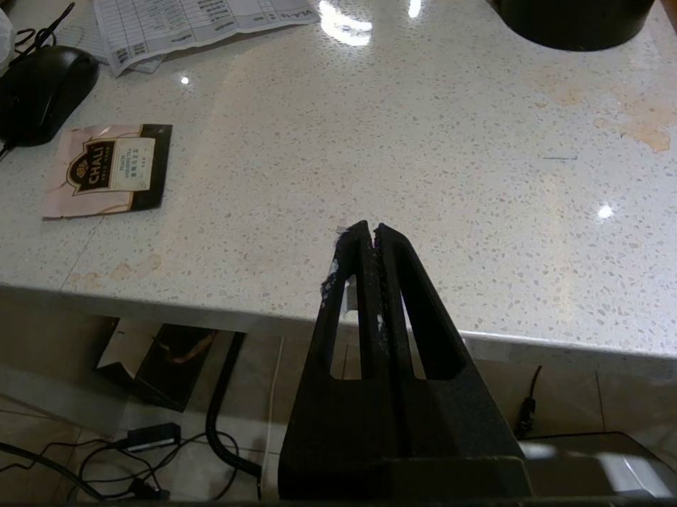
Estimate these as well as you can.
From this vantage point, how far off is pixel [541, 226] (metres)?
About 0.324 m.
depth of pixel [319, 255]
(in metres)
About 0.321 m.
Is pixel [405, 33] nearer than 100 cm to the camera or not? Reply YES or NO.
YES.
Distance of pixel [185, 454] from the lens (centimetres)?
About 106.1 cm.
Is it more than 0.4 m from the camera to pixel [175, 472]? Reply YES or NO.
YES.
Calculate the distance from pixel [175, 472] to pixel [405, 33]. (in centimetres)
About 103.6 cm.
